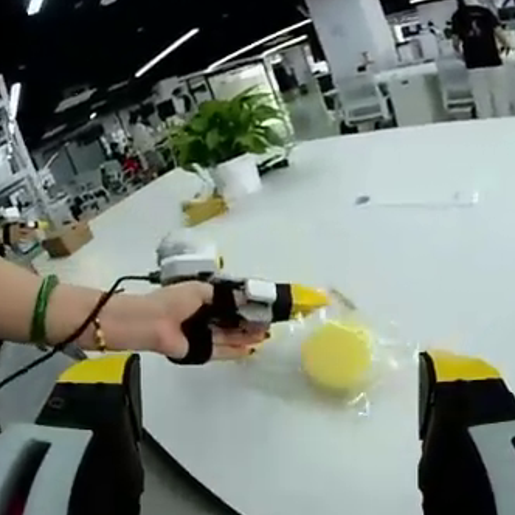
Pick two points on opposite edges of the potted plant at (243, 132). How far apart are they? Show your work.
True size ≈ 27.1 cm
Edge pixels: (207, 169), (269, 106)
Size in the image = √((269 - 207)² + (169 - 106)²) = 88 px
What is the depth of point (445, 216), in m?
0.529
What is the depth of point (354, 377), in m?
0.286
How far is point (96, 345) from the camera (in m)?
0.243
